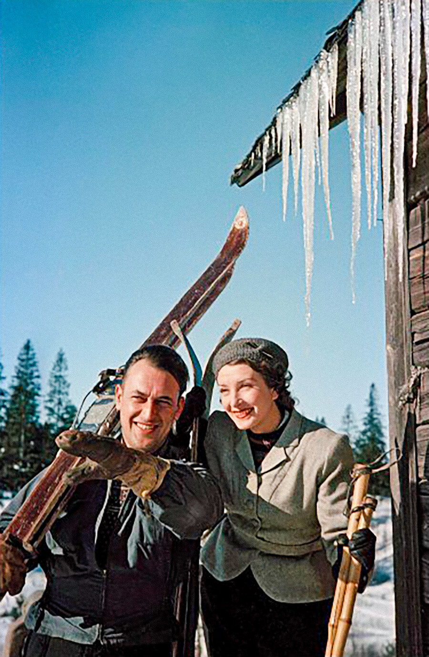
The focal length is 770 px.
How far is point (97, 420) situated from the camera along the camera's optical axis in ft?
10.7

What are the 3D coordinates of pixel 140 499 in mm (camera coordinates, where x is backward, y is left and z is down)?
(-2615, 249, 579)

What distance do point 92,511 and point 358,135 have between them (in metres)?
1.76

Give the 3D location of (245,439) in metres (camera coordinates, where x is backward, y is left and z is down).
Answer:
(-2.98, -0.12, 0.43)

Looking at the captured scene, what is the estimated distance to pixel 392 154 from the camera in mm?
3229

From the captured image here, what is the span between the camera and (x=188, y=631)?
2.79 meters

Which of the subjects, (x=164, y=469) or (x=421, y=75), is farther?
(x=421, y=75)

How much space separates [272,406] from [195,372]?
428 millimetres

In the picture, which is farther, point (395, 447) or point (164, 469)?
point (395, 447)

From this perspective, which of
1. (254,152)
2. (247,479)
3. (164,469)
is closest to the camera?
(164,469)

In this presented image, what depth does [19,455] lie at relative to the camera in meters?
29.0

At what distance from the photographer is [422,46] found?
2.97 metres

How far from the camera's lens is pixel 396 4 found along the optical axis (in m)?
2.72

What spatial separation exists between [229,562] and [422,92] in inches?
78.4

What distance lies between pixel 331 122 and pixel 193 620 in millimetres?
2163

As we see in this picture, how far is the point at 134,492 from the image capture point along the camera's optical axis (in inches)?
98.7

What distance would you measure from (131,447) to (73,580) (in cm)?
49

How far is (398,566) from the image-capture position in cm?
295

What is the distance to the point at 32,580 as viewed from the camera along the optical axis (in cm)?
1738

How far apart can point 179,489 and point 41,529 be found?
0.60 metres

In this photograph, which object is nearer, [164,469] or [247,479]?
[164,469]

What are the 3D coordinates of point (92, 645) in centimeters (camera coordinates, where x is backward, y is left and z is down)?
(-249, 39, 102)

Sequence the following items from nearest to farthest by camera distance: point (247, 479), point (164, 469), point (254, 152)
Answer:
point (164, 469) < point (247, 479) < point (254, 152)
